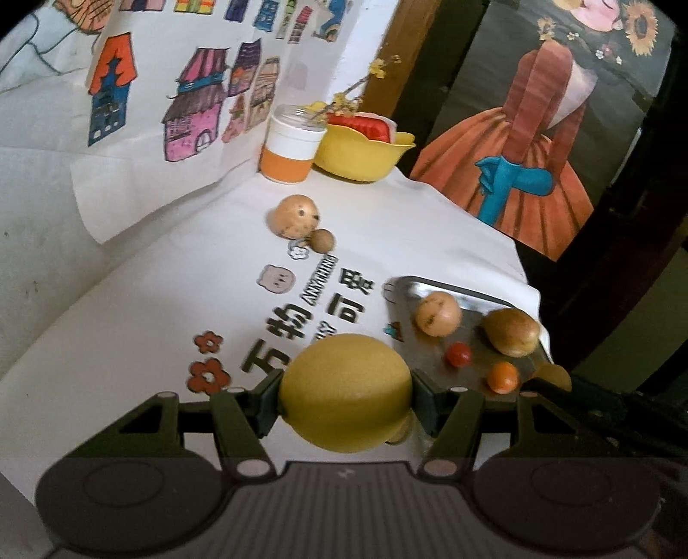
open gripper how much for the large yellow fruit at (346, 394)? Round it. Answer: 0.05 metres.
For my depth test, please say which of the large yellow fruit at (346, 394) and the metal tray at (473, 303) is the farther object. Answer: The metal tray.
